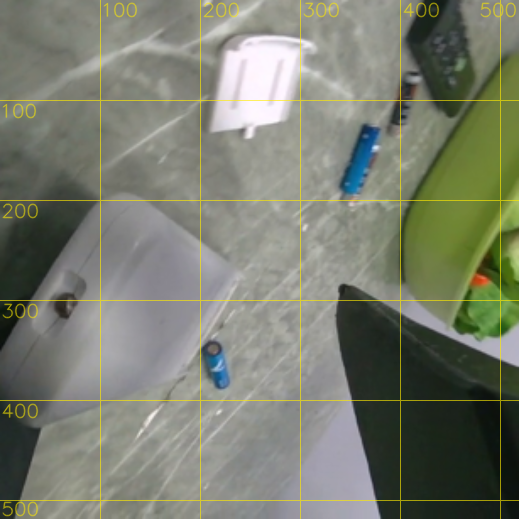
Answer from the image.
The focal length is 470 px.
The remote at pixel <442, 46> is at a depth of 0.27 m.
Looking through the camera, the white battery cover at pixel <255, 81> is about 0.17 m away.
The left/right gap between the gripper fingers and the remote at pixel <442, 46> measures 0.13 m to the right.
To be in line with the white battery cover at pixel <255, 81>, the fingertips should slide 0.02 m to the right.
